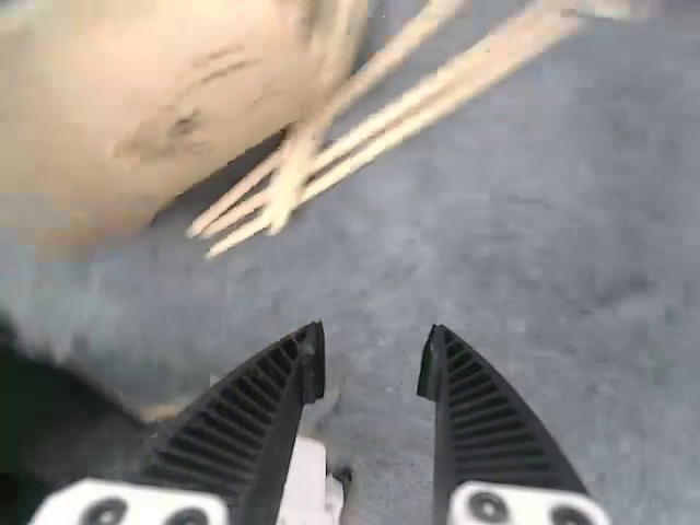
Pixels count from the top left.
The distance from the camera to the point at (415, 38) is 21 centimeters.
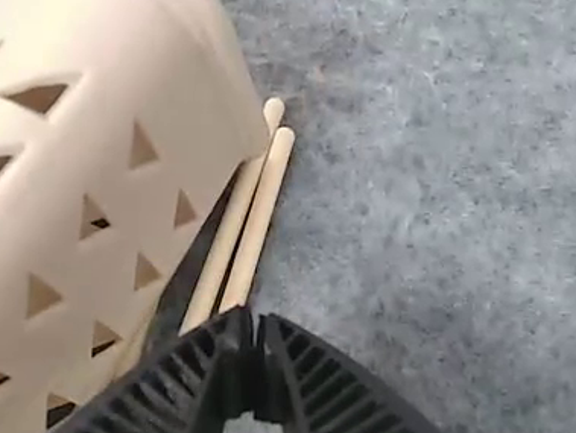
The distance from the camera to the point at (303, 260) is 17 centimeters.
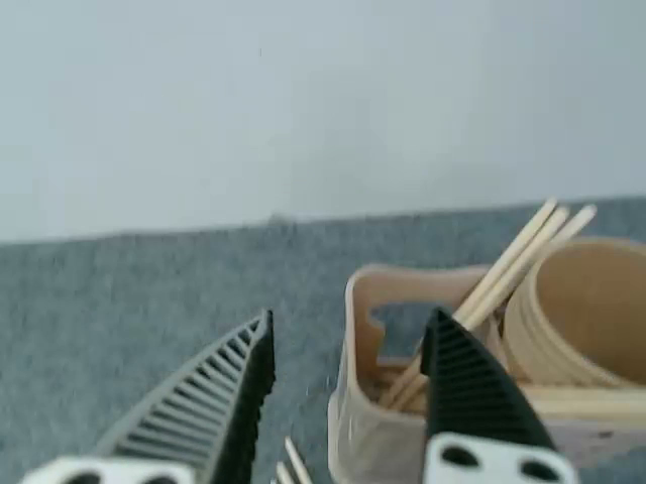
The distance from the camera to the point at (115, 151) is 36 centimeters.
